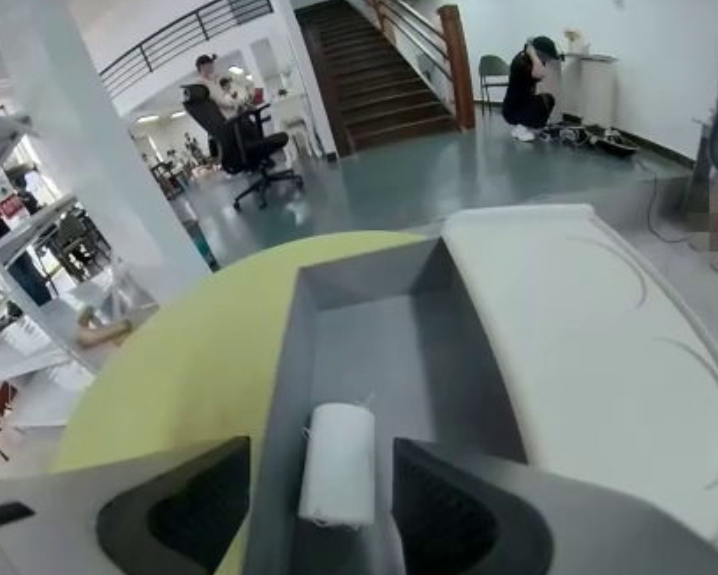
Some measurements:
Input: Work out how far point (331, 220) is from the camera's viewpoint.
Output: 1.6 m
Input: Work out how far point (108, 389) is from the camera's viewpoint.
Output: 0.3 m
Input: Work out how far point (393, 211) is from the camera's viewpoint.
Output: 1.5 m
